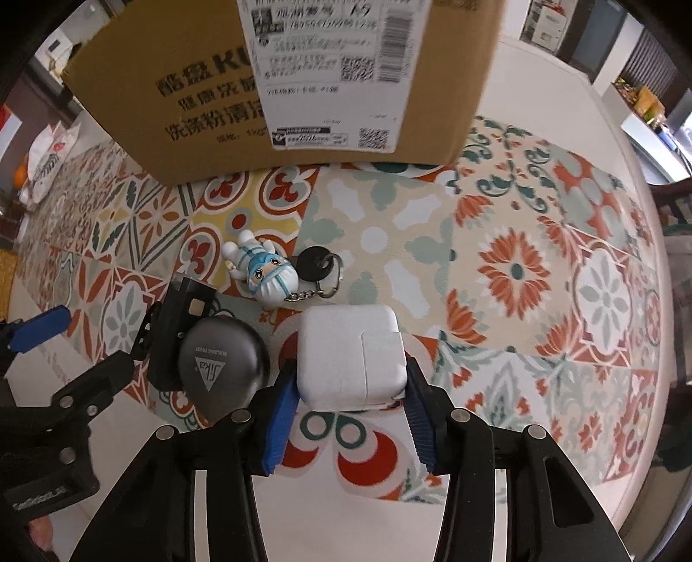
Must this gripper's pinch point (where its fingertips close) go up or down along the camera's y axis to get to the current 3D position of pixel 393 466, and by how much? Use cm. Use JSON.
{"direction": "down", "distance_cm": 5.8}

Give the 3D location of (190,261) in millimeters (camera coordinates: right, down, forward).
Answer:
(-113, -25, 162)

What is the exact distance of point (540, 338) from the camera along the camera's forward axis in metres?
0.13

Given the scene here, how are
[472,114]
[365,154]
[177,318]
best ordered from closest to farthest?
1. [472,114]
2. [177,318]
3. [365,154]

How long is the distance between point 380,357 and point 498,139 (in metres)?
0.20

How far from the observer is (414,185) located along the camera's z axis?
0.16 metres

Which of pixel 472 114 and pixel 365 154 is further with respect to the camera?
pixel 365 154

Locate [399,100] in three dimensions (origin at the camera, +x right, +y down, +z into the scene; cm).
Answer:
(2.4, -9.8, 10.4)

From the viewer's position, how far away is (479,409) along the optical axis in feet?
0.42

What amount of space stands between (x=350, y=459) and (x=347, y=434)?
0.02m

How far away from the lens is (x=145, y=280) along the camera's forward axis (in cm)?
16.4

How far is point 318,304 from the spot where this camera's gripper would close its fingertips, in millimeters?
42

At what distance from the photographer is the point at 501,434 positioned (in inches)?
2.45

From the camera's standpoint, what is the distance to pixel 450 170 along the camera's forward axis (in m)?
0.16

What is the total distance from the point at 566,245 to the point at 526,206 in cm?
4.1

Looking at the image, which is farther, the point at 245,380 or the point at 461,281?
the point at 461,281

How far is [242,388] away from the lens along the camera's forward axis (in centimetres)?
11.7

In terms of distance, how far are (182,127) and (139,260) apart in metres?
0.12

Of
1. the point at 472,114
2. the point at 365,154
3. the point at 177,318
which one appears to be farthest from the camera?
the point at 365,154

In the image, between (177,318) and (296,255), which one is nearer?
(177,318)

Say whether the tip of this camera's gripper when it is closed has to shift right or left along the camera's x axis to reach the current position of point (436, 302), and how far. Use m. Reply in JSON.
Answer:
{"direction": "right", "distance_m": 0.046}

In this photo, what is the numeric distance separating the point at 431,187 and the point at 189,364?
7.04 inches

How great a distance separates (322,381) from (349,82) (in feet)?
0.43

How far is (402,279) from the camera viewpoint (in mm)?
147

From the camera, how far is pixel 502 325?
0.14 m

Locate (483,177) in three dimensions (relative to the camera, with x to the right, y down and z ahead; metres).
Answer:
(0.093, -0.084, 0.156)

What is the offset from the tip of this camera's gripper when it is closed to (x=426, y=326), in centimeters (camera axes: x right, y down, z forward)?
(4.0, -2.1, 1.1)
